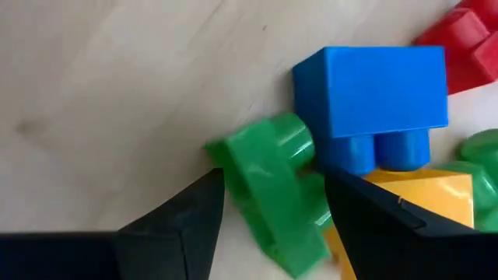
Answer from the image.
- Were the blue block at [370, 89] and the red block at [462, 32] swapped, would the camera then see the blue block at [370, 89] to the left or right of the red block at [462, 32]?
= right
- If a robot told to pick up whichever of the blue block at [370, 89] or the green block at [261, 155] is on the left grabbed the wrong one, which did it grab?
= the blue block
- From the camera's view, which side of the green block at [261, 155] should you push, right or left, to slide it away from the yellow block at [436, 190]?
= right
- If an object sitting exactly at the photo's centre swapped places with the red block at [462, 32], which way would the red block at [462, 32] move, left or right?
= left
